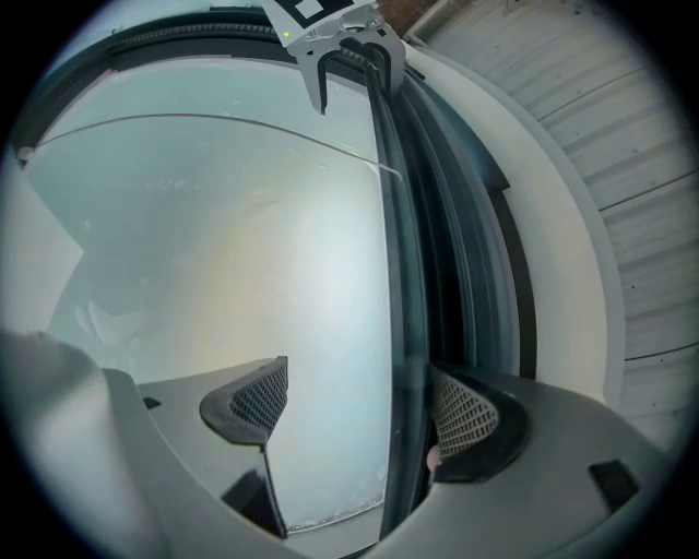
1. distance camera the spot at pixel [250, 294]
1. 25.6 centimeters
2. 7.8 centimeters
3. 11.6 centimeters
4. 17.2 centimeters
3
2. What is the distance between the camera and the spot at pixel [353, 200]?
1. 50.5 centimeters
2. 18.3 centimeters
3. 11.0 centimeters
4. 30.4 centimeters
2
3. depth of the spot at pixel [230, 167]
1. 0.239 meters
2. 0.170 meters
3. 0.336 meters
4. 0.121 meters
4
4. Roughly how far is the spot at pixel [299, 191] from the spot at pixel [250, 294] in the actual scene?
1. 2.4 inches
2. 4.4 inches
2
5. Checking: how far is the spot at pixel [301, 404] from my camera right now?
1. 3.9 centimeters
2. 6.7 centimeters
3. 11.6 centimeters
3
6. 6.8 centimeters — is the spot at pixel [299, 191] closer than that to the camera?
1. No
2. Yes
1
